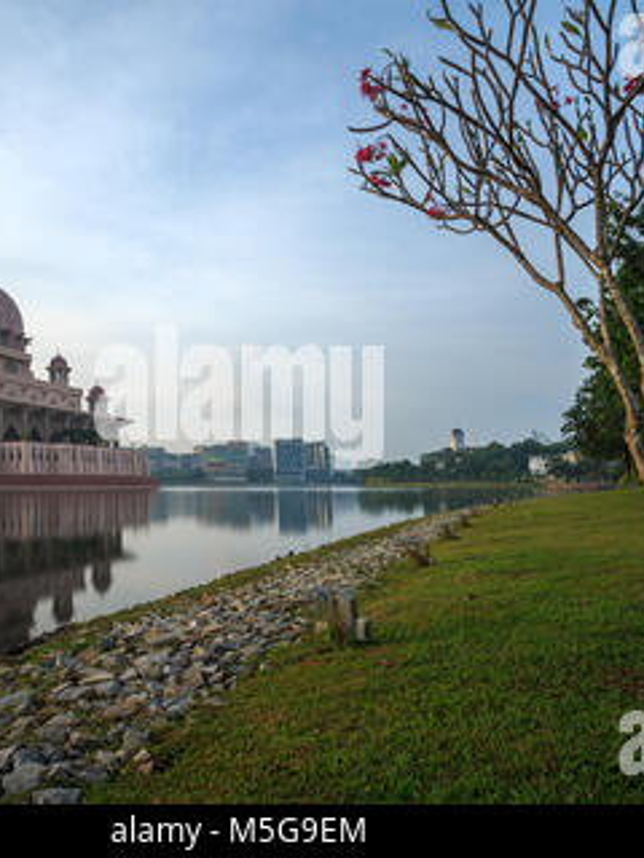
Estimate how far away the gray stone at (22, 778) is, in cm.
433.6
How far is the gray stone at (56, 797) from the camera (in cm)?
399.0
